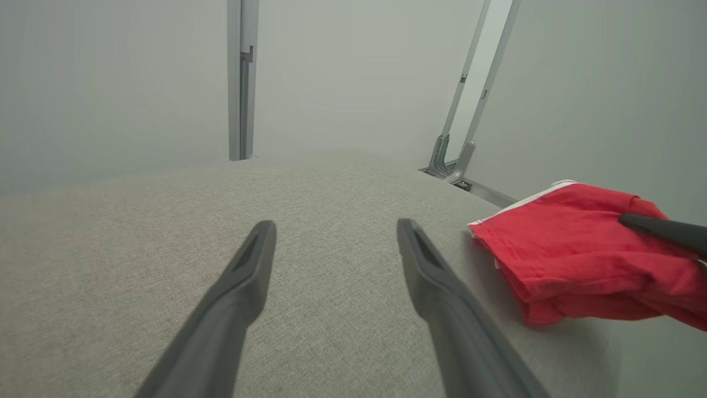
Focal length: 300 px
Operator: Range to the garment near (x=577, y=248) (centimeters)?
Robot: 24.7cm
Operator: Out of the point at (x=200, y=43) and the point at (x=418, y=2), which one is the farther away?
Robot: The point at (x=418, y=2)
Operator: Guess how far the point at (x=257, y=54) is from the lens. [centimeters]
Robot: 68.8cm
